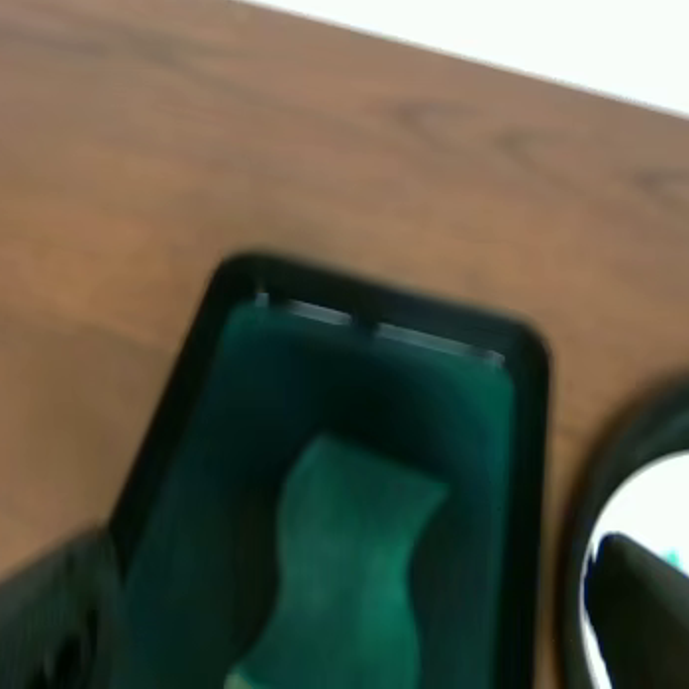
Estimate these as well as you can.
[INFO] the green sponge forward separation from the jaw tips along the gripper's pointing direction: 11.8cm
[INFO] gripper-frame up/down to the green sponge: 16.8cm down
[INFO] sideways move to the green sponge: 0.6cm to the left
